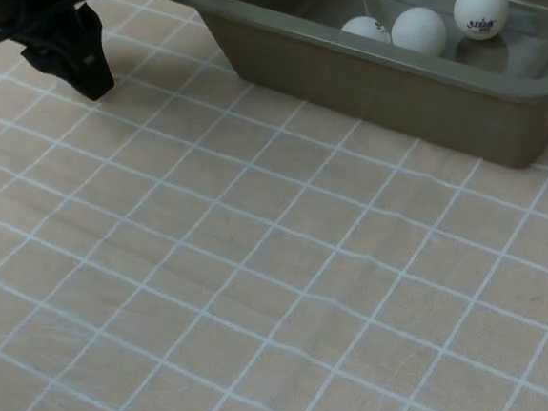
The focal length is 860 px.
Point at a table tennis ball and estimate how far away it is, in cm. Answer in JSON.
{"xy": [479, 10], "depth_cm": 61.8}
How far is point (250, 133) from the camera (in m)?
0.61
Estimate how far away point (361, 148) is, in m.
0.59
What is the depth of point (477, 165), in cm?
57.3
